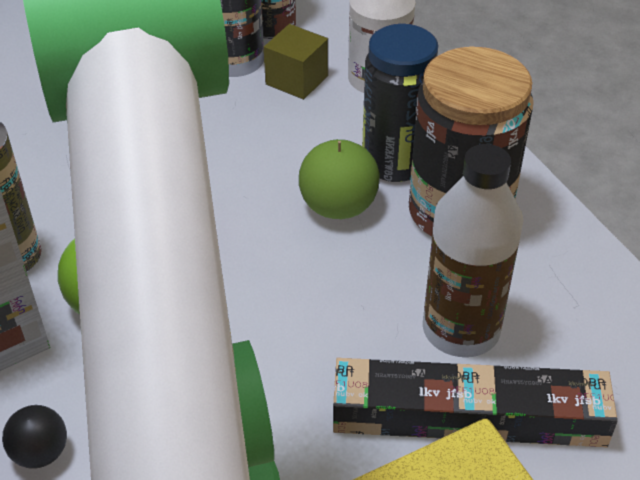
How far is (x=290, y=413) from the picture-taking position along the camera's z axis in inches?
28.71

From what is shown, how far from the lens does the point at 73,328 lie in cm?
78.4

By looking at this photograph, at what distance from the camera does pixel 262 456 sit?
57.4cm

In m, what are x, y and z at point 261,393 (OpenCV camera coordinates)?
(-0.033, 0.085, 0.563)

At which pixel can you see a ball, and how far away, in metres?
(34, 436), 0.671 metres

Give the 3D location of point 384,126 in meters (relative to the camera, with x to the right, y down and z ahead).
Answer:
(0.054, -0.095, 0.847)

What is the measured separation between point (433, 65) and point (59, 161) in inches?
14.11

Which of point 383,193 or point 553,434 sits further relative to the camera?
point 383,193

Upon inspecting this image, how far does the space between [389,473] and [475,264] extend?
0.15 m

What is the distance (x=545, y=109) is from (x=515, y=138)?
1.42m

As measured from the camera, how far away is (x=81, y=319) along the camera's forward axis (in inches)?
15.22

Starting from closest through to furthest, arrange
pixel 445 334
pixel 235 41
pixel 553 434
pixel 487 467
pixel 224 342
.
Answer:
pixel 224 342
pixel 487 467
pixel 553 434
pixel 445 334
pixel 235 41

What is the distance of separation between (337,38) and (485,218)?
0.43 meters

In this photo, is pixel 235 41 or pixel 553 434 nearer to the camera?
pixel 553 434

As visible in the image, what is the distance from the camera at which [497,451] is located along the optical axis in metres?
0.66

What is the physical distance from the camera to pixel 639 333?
2.555 feet

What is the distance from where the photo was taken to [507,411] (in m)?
0.69

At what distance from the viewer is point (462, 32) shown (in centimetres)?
232.8
